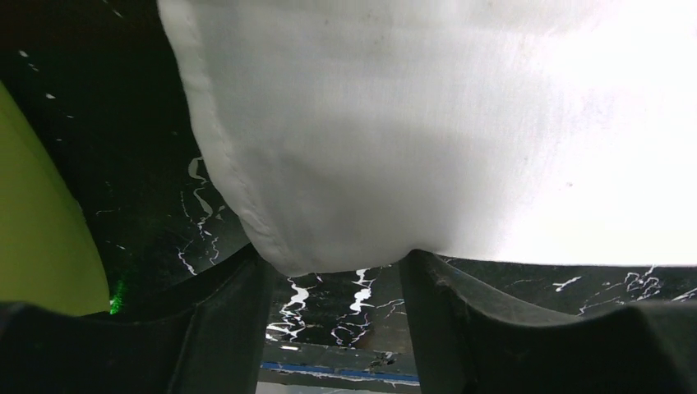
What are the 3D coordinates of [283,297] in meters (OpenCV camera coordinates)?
(-0.032, 0.053, 0.195)

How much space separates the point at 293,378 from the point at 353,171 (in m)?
0.288

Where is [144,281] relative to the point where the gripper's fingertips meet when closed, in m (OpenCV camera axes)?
(-0.101, 0.025, 0.036)

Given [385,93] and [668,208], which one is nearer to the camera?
[385,93]

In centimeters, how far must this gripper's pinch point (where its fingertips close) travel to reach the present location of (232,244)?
4.6

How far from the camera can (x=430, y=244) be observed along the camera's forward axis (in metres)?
0.138

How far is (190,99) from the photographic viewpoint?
0.312 feet

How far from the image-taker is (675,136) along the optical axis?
0.333 feet

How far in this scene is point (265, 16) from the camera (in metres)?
0.079

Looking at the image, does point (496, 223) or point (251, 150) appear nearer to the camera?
point (251, 150)

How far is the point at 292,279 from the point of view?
7.01 inches

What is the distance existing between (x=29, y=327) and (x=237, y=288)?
0.195 ft

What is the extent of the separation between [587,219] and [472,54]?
87mm

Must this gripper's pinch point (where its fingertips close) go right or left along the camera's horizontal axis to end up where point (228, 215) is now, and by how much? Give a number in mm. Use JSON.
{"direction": "left", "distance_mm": 42}

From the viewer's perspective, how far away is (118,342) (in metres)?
0.047

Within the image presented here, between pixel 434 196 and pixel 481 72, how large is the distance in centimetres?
4.4

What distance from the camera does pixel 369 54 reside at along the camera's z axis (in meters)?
0.086

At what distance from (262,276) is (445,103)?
0.267ft

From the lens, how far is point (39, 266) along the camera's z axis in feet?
0.319

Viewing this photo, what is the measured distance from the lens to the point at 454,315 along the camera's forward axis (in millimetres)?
78

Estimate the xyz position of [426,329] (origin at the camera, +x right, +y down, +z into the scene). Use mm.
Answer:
(25, 38, 104)

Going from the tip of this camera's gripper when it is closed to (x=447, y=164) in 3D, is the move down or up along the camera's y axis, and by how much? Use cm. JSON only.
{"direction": "up", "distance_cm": 2.9}

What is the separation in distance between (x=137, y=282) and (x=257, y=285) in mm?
106

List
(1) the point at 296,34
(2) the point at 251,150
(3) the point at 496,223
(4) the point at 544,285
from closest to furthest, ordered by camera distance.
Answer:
(1) the point at 296,34 < (2) the point at 251,150 < (3) the point at 496,223 < (4) the point at 544,285

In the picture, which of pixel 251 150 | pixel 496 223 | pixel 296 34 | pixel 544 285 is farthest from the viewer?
pixel 544 285

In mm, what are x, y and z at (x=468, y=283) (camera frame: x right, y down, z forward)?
(33, 22, 94)

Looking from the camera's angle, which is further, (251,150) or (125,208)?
(125,208)
